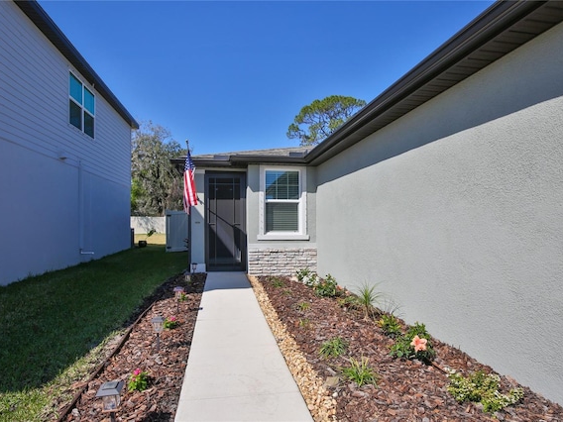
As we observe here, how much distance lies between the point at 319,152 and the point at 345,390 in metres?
5.13

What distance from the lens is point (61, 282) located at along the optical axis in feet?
23.5

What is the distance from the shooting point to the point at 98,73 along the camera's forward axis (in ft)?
37.2

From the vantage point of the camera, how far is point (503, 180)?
2952 millimetres

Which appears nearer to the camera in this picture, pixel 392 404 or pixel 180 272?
pixel 392 404

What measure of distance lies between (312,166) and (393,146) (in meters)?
3.66

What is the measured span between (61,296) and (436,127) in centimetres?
691

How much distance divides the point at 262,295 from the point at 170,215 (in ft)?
31.6

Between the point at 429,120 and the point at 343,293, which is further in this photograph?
the point at 343,293

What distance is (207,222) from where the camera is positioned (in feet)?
28.7

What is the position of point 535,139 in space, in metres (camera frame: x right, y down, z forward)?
(2.07, -0.59, 2.65)

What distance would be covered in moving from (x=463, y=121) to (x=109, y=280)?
7.75 metres

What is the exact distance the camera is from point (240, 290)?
266 inches

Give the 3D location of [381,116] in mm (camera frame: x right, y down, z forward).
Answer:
(1457, -1387, 4762)

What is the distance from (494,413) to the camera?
2431 mm

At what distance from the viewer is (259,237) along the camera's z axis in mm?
8123

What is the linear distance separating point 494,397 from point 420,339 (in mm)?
892

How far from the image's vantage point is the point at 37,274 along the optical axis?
789 cm

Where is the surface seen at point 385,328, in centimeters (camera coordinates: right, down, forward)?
(133, 151, 419)

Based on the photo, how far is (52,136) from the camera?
28.6 feet

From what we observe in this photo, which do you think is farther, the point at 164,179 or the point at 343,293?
the point at 164,179

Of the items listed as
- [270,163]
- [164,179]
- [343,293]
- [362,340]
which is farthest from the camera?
[164,179]

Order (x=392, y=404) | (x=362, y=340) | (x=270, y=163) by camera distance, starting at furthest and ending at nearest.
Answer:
(x=270, y=163), (x=362, y=340), (x=392, y=404)
